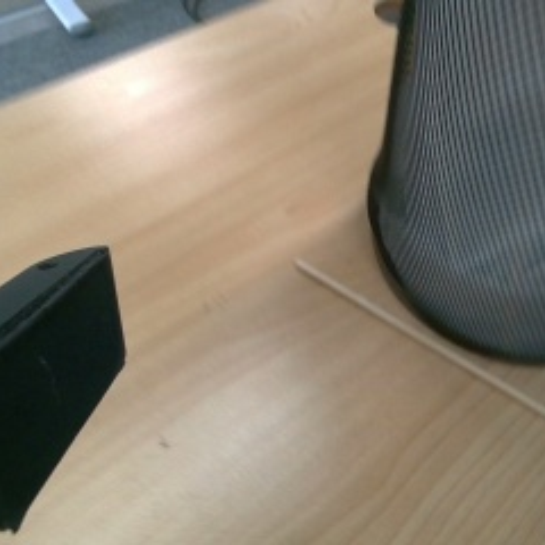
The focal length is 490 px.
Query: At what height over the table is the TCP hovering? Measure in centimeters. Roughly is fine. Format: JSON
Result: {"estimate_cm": 17}
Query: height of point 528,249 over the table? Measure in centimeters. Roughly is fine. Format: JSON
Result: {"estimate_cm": 9}
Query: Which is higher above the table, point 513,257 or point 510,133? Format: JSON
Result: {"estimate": "point 510,133"}
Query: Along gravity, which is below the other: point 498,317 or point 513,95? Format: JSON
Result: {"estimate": "point 498,317"}
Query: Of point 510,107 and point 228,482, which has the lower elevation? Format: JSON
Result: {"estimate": "point 228,482"}
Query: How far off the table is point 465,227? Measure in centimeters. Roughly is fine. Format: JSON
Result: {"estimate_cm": 8}
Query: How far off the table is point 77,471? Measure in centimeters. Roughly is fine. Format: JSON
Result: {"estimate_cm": 0}
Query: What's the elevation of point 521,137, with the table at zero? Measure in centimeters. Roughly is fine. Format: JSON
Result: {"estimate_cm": 13}
